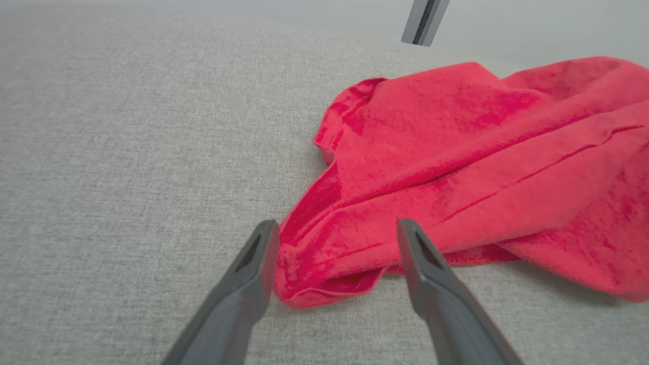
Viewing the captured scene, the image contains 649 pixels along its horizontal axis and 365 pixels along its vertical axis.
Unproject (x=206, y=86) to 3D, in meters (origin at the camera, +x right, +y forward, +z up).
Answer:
(-0.085, 0.232, 0.069)

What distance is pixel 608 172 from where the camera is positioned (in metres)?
0.135

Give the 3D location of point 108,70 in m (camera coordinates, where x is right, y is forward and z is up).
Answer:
(-0.156, 0.232, 0.081)

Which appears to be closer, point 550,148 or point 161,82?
point 550,148

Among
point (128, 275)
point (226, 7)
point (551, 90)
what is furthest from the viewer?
point (226, 7)

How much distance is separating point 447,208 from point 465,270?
3.6 centimetres

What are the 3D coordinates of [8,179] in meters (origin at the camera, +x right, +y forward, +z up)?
(-0.160, 0.158, 0.002)

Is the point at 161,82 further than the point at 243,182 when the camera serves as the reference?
Yes

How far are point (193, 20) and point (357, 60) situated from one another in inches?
6.52

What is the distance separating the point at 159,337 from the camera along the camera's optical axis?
0.120 metres

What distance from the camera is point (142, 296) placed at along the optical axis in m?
0.129

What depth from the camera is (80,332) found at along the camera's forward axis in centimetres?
11.8

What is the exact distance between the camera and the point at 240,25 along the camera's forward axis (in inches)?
12.66

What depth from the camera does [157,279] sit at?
13.5 cm

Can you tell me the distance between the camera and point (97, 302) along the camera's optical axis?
0.126 meters

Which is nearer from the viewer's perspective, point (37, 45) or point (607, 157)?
point (607, 157)

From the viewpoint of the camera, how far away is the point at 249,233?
0.154 m

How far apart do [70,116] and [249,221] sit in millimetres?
135

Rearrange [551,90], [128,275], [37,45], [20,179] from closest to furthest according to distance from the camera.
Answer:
[128,275] → [20,179] → [551,90] → [37,45]

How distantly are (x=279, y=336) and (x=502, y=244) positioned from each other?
119 millimetres

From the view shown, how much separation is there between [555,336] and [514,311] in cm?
2.4

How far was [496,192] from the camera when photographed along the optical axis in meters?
0.146

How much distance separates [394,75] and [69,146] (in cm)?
24.7
